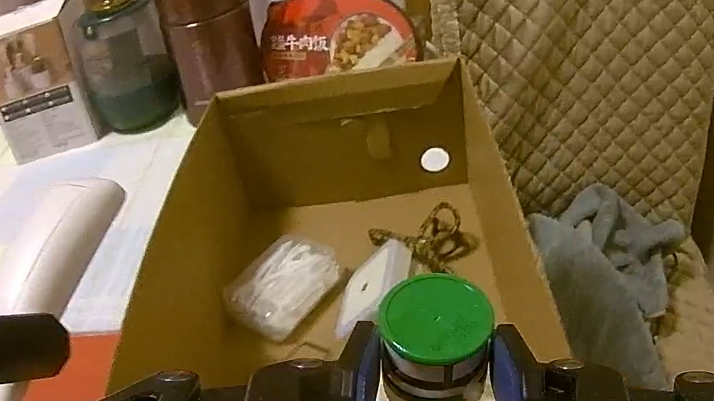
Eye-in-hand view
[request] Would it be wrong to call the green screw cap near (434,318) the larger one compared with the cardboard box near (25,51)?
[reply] yes
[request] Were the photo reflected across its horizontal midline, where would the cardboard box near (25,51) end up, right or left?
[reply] left
